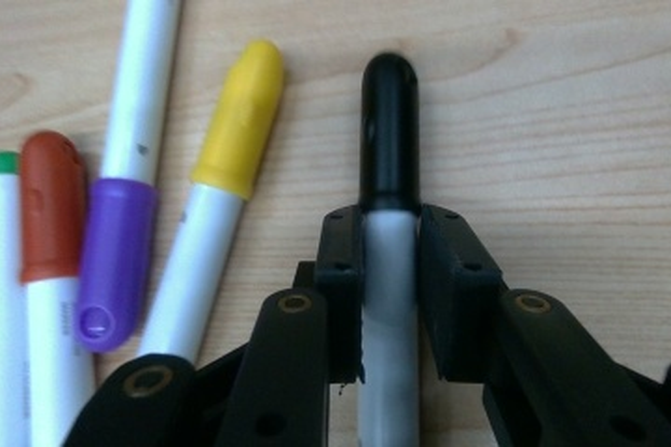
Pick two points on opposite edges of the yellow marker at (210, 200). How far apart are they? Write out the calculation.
Actual size ≈ 1.3 cm
Edge pixels: (191, 194), (239, 209)
Size in pixels = √((239 − 191)² + (209 − 194)²) = 50 px
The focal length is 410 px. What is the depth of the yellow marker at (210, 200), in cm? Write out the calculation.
Distance from the camera = focal length × actual size / size in pixels = 410 × 1.3 / 50 = 10.7 cm
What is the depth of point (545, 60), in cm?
11.9
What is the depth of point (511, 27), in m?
0.122
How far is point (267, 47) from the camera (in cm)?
11.7
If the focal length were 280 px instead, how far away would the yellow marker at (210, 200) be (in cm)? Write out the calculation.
Distance from the camera = focal length × actual size / size in pixels = 280 × 1.3 / 50 = 7.3 cm
